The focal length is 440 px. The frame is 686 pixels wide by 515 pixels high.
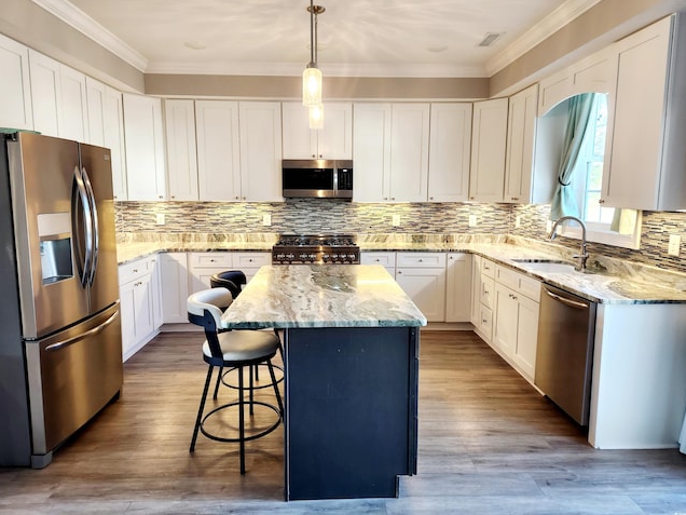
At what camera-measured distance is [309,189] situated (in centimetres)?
473

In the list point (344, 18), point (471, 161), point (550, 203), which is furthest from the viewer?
point (471, 161)

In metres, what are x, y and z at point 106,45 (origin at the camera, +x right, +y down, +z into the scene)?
(-1.93, -1.73, 3.62)

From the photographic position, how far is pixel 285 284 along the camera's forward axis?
270 centimetres

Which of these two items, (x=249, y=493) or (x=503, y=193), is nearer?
(x=249, y=493)

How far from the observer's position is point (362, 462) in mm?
2122

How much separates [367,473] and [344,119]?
362cm

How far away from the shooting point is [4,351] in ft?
7.58

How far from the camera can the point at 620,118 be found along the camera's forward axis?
9.04 feet

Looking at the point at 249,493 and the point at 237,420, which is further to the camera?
the point at 237,420

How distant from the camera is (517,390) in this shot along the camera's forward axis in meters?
3.34

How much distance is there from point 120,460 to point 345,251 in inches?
107

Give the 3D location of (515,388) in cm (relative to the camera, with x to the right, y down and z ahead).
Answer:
(132, 100, 338)

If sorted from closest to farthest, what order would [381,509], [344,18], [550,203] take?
[381,509] < [344,18] < [550,203]

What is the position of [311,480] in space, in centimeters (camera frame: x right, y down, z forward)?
(-15, 107, 212)

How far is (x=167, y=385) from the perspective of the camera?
340 centimetres

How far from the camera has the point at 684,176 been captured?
8.13 feet

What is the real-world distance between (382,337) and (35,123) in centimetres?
273

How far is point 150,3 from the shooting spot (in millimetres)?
2984

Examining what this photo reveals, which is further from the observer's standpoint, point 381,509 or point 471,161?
point 471,161

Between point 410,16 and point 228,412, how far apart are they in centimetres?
306

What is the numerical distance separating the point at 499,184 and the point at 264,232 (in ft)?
8.63

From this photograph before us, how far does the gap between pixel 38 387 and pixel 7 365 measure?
195mm
